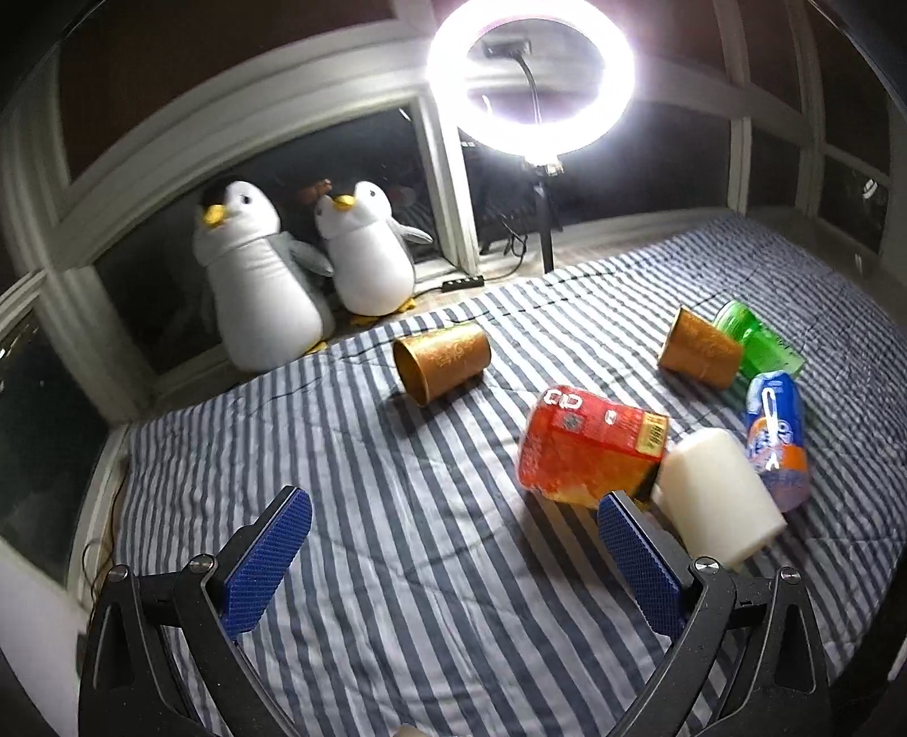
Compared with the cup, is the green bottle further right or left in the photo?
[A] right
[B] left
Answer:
A
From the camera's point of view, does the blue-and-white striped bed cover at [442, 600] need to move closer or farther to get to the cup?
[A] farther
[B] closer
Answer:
A
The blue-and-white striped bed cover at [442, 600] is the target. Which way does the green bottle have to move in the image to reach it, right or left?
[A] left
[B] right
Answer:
A
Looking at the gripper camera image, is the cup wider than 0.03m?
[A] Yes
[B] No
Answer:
A
